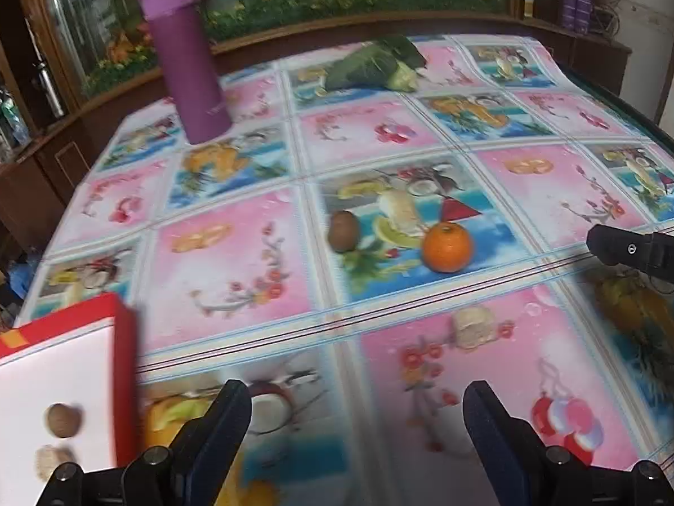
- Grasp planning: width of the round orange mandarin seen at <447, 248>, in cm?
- ~3 centimetres
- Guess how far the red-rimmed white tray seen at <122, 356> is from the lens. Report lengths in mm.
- ~173 millimetres
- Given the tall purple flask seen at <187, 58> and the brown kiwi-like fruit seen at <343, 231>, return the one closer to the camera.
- the brown kiwi-like fruit
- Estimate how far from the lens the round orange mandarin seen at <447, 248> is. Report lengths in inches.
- ~8 inches
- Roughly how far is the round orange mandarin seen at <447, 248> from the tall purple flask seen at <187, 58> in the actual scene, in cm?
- ~34 centimetres
